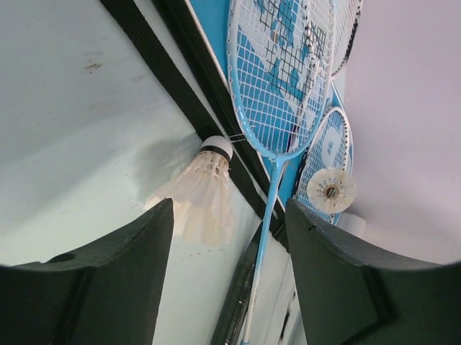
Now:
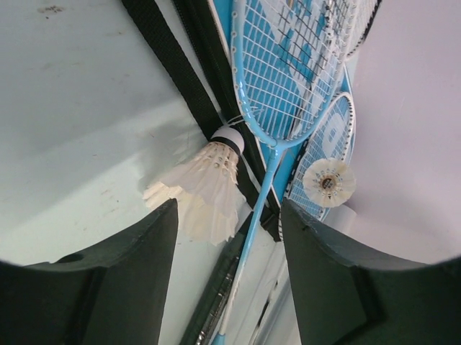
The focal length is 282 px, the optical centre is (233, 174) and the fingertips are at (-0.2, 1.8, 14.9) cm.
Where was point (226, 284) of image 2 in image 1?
[245, 291]
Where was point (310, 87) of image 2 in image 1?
[301, 105]
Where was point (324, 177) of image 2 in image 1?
[327, 187]
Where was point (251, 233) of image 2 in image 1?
[263, 242]
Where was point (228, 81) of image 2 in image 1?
[229, 106]
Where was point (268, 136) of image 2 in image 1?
[268, 150]
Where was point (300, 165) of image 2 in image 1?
[302, 177]
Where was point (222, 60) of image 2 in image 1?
[222, 90]
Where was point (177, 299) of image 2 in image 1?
[201, 308]
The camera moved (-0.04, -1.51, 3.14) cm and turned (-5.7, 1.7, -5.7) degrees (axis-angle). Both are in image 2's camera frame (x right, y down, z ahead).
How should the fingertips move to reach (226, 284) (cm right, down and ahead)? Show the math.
Match in image 1: (245, 291)
Lens distortion: small
Corrected for the turn = (245, 291) rotated by (5.7, -1.7, 5.7) degrees = (226, 260)
Disparity in y = 260 - 284 = -24 px
Pixels from centre = 260 - 174 = 86 px
Depth = (focal length * move down - pixels from centre * move ahead) / disparity = (282 * (-1.51) - 86 * 3.14) / (-24) = (-425.82 - 270.04) / (-24) = -695.86 / (-24) = 29.0 cm
Right of the camera = (x - centre x) * depth / focal length = (226 - 233) * 29.0 / 282 = -0.7 cm
Down from the camera = (y - centre y) * depth / focal length = (284 - 174) * 29.0 / 282 = 11.3 cm
Offset = (right, down, depth) - fingertips = (-0.7, 11.3, 29.0) - (-0.2, 1.8, 14.9) = (-0.5, 9.5, 14.1) cm
Between the fingers? no
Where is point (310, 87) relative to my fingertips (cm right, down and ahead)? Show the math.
Match in image 1: (301, 105)
Lens distortion: small
Corrected for the turn = (301, 105) rotated by (5.7, -1.7, 5.7) degrees = (302, 82)
Disparity in x = 302 - 310 = -8 px, too small to triangulate
Depth ~ 30.8 cm
Right of the camera = (x - centre x) * depth / focal length = (310 - 233) * 30.8 / 282 = 8.4 cm
Down from the camera = (y - centre y) * depth / focal length = (87 - 174) * 30.8 / 282 = -9.5 cm
Offset = (right, down, depth) - fingertips = (8.4, -9.5, 30.8) - (-0.2, 1.8, 14.9) = (8.6, -11.3, 15.9) cm
Between the fingers? no
